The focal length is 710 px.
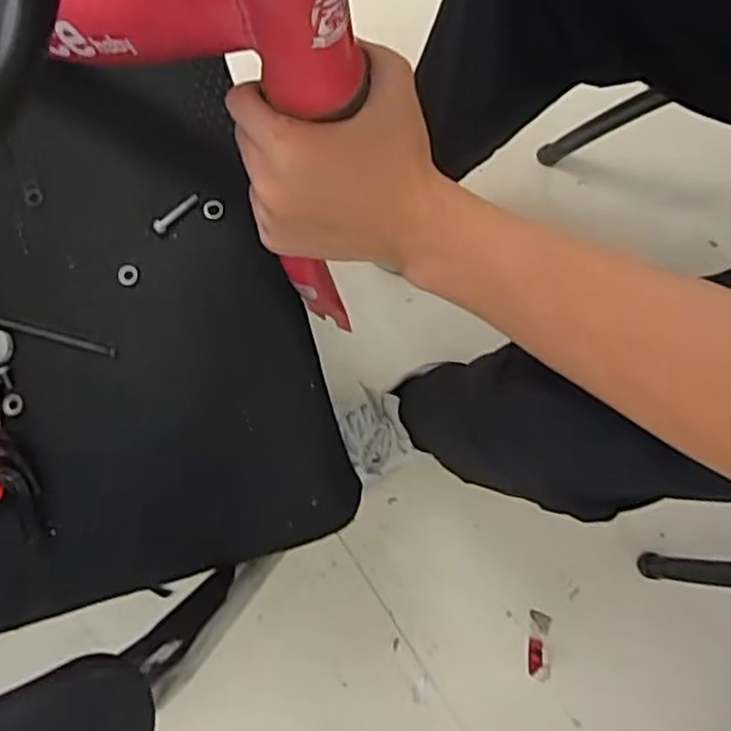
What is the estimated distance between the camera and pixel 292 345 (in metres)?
0.435

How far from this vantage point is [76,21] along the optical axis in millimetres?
315

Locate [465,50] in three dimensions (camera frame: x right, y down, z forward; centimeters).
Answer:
(8.0, -25.8, 55.3)

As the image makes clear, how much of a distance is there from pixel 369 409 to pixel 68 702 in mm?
555

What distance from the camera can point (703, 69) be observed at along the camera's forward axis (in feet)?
1.613

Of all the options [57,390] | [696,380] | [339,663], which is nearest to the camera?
[696,380]

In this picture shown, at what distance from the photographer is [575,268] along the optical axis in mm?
338

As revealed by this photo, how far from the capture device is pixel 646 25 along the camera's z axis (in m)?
0.486

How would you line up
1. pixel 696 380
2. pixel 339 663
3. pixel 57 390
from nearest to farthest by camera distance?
1. pixel 696 380
2. pixel 57 390
3. pixel 339 663

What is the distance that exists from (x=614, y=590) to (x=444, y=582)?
19.2cm

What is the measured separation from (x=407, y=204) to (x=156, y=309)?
0.181 m

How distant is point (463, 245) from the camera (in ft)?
1.097

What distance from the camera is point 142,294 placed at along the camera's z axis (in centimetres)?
42.1

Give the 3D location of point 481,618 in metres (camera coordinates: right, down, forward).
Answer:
(0.125, 0.278, 0.900)

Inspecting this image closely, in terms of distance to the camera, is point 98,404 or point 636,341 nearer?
point 636,341

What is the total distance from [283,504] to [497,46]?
15.00 inches

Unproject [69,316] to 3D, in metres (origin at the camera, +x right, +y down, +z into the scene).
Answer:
(-0.184, -0.032, 0.417)

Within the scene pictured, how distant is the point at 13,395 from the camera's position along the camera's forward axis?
1.348ft

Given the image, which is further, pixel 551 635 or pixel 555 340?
pixel 551 635

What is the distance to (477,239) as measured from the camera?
13.22 inches

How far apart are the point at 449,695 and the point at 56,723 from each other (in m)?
0.707

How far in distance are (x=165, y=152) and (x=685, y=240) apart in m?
0.755

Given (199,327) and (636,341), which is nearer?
(636,341)
